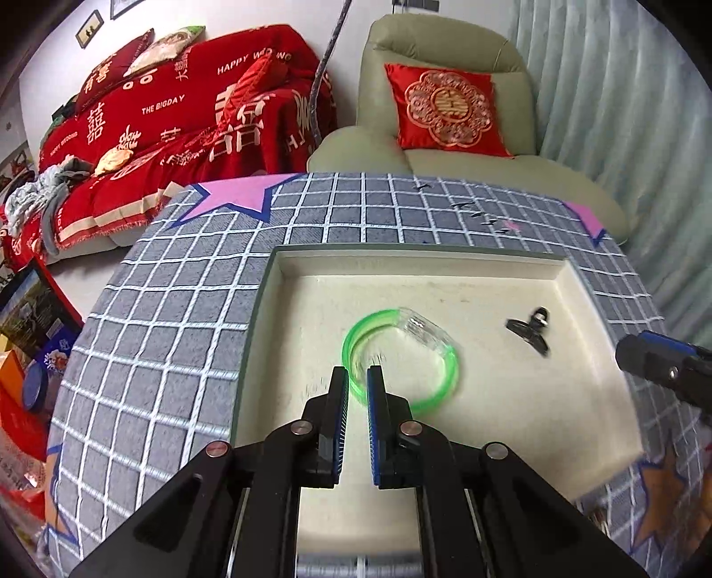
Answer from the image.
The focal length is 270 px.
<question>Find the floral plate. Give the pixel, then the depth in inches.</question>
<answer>floral plate not visible</answer>
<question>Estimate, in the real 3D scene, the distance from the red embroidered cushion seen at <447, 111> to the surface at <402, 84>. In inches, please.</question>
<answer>7.3 inches</answer>
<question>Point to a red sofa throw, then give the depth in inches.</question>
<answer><178, 120>, 36.5 inches</answer>
